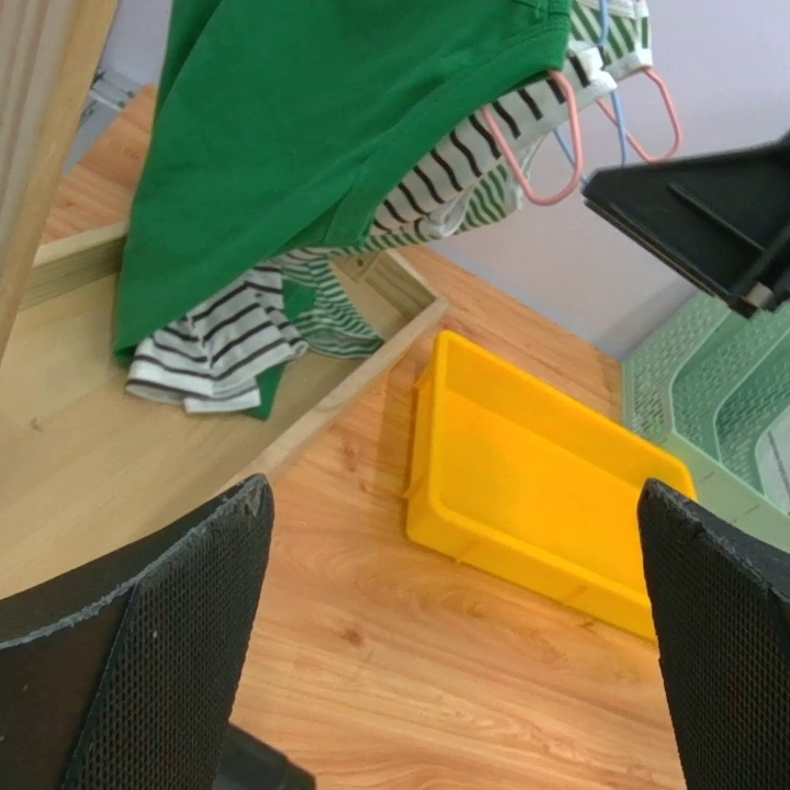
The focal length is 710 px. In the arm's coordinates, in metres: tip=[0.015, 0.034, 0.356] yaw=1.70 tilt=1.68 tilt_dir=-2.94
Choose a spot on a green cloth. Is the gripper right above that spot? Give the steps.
Green cloth: pixel (319, 89)
Where the gripper would land: below the image
Offset right in the image ≈ -0.050 m
Offset up in the image ≈ 0.352 m
Image right, in the arm's axes = (cos(yaw), sin(yaw)) = (cos(1.70), sin(1.70)) = (-0.129, 0.992)
Image up, in the arm's axes = (-sin(yaw), cos(yaw)) = (-0.992, -0.129)
Move = offset right × image right + offset up × image up = -0.050 × (-0.129, 0.992) + 0.352 × (-0.992, -0.129) = (-0.343, -0.095) m
Goal = tip + move = (0.015, 0.034) + (-0.343, -0.095) = (-0.328, -0.061) m
Length of the move = √((-0.343)² + (-0.095)²) = 0.356 m
Lined up (within 0.02 m)? 0.356 ≥ 0.02, so no
